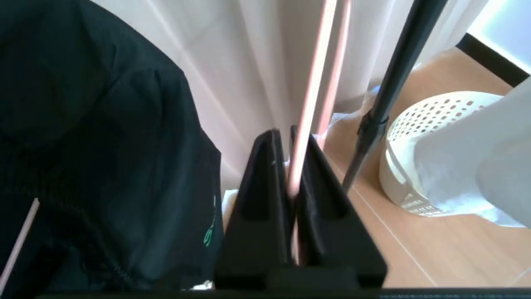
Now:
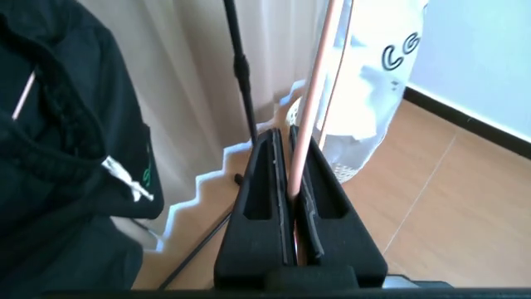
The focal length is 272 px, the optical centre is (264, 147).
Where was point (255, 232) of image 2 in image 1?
on the gripper
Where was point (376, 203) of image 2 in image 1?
[474, 254]
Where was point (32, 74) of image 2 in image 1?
[40, 200]
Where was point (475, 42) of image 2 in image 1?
out of view
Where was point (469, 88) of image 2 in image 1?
out of view
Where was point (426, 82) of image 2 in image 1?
out of view
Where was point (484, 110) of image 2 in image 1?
out of view
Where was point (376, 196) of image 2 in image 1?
[476, 246]
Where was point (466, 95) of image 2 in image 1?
out of view
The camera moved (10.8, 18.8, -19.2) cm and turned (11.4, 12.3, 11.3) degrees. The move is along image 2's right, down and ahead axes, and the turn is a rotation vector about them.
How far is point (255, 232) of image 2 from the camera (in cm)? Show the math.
Same point in image 1: it moves with the camera, so can't triangulate
Depth ≈ 7.7 cm
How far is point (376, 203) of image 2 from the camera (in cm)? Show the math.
Same point in image 1: (474, 254)
Lens distortion: small
Corrected for the turn = (474, 254) rotated by (-11.4, -12.3, -11.3) degrees = (425, 265)
Parallax in y = 265 - 203 = 62 px
Pixels from centre = 265 - 147 = 118 px
Depth = (focal length × move down - pixels from centre × move ahead) / parallax = (272 × 18.8 - 118 × (-19.2)) / 62 = (5113.6 - (-2265.6)) / 62 = 7379.2 / 62 = 119.0 cm
